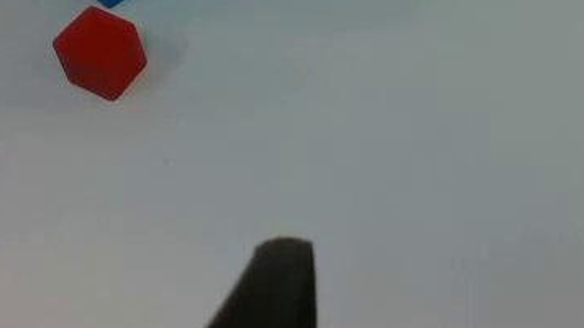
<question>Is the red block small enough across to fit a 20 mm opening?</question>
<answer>No</answer>
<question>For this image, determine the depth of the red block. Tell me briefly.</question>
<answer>467 mm from the camera.</answer>
